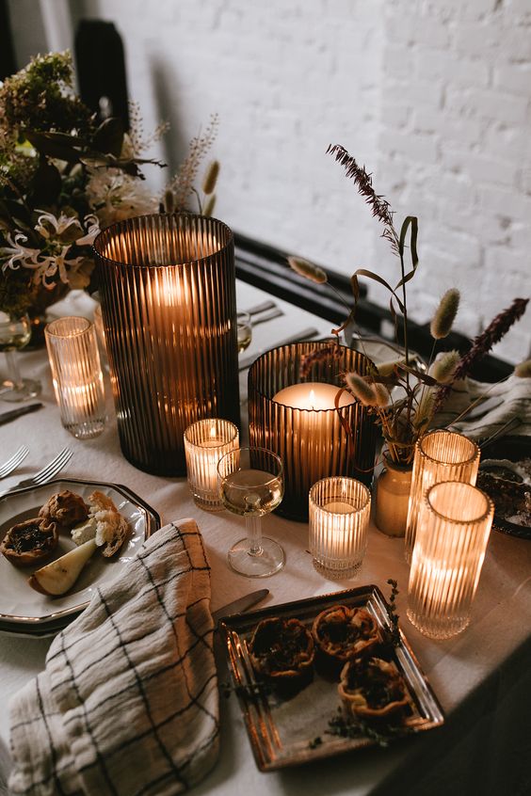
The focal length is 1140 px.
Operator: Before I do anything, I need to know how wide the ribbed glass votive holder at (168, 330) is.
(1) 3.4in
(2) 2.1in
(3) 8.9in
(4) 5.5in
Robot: (4) 5.5in
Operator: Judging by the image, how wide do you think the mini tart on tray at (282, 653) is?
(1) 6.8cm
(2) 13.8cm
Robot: (1) 6.8cm
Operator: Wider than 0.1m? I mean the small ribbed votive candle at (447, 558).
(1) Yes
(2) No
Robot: (2) No
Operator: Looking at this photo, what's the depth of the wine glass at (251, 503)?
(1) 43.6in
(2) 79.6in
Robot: (1) 43.6in
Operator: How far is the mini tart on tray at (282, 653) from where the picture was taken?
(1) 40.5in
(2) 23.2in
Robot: (1) 40.5in
